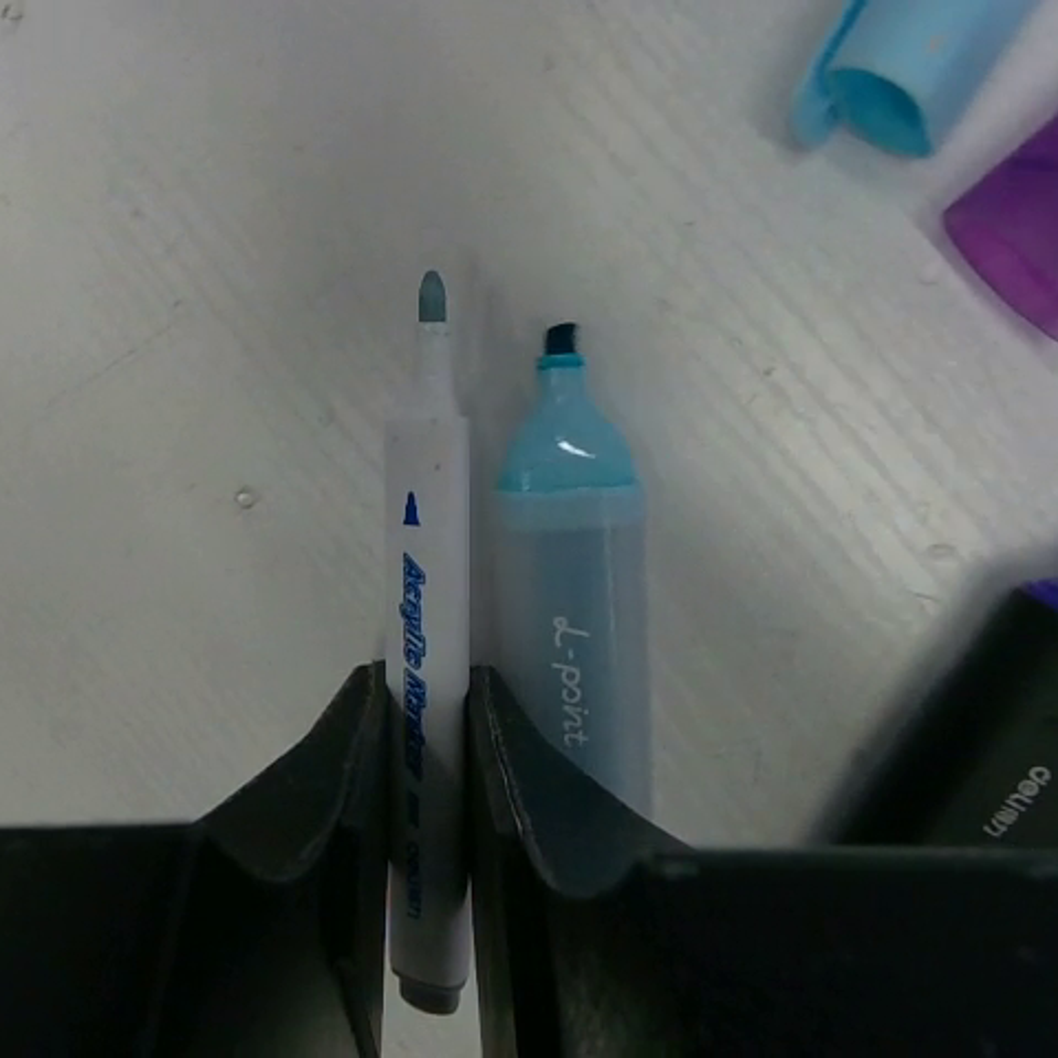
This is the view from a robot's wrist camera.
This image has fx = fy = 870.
Q1. What would you say the width of the white pen is?
A1. 1.2 centimetres

Q2. Length of the white pen?
A2. 11.2 centimetres

Q3. Estimate how far from the lens the white pen is.
A3. 13.1 centimetres

